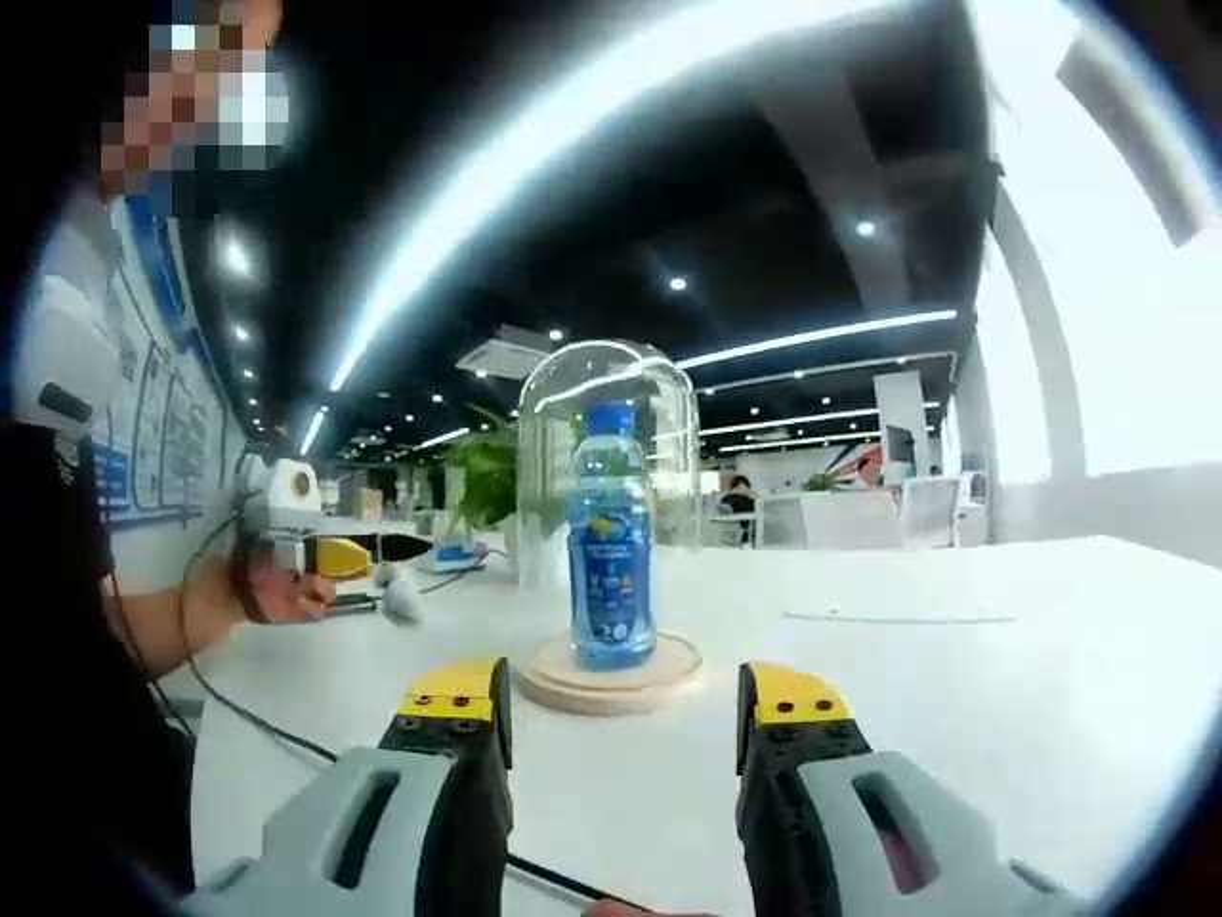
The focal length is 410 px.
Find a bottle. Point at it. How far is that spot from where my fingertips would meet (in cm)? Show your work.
Where the fingertips would meet: pixel (661, 637), depth ≈ 12.8 cm
Bottle: pixel (608, 507), depth ≈ 29.4 cm
Ahead = object depth − fingertip depth = 29.4 − 12.8 = 16.6 cm
Right of the fingertips ≈ -2.5 cm
Down from the fingertips ≈ -3.0 cm
Distance = √(ahead² + right² + down²) = √(16.6² + (-2.5)² + (-3.0)²) = 17.1 cm
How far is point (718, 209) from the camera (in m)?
2.27
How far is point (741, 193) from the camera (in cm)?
210.9
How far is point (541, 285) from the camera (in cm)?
314.8
